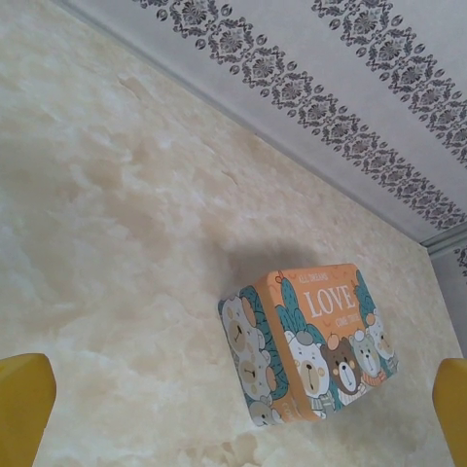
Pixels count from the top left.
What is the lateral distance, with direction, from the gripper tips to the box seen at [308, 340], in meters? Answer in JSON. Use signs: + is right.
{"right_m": 0.058}
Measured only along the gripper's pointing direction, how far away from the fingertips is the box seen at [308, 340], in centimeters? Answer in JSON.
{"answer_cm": 19.4}
